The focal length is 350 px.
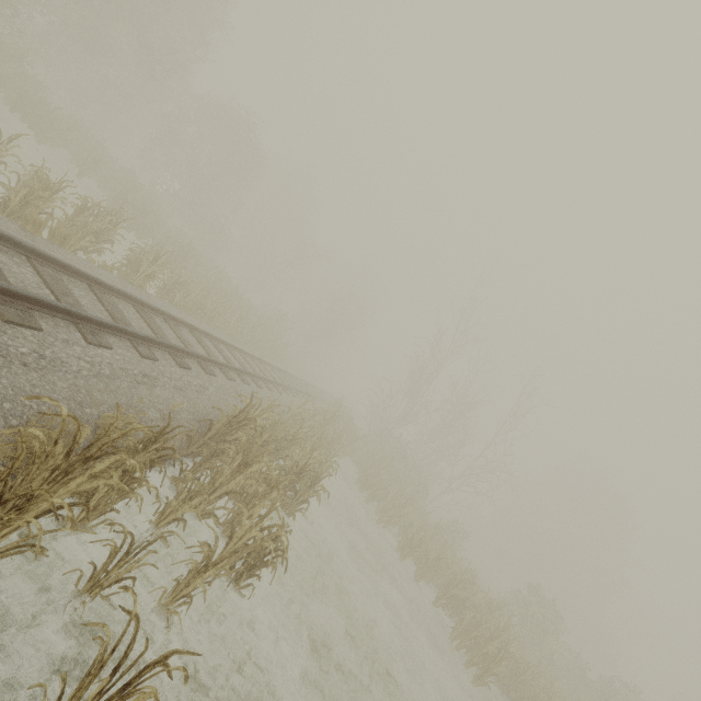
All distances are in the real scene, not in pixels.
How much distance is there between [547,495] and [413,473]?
30.2 metres

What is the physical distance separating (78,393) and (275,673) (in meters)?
4.91

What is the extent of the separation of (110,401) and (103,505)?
75.0 inches

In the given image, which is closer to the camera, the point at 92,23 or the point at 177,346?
the point at 177,346

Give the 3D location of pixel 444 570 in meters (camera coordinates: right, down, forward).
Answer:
(3.92, 9.19, 14.66)

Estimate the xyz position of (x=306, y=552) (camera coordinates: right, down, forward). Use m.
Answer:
(-1.10, 5.00, 8.68)

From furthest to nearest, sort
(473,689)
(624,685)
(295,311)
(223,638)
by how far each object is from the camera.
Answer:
(295,311) → (624,685) → (473,689) → (223,638)

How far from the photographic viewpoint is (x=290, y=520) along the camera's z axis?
30.5 feet

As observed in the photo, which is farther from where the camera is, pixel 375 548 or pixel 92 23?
pixel 92 23

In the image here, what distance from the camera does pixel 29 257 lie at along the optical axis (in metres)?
5.82

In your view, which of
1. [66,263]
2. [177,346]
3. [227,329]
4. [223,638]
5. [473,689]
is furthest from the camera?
[227,329]

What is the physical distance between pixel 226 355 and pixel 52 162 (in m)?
13.4

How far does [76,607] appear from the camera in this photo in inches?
133

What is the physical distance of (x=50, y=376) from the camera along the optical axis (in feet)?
14.7

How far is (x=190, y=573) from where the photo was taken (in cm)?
404

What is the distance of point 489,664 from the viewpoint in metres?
10.6

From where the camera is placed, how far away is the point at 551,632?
1984cm

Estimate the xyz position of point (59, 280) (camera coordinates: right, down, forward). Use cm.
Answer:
(-504, -121, 607)

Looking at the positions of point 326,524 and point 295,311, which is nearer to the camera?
point 326,524

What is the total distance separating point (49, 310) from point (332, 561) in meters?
8.59

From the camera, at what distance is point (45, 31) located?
19938 millimetres
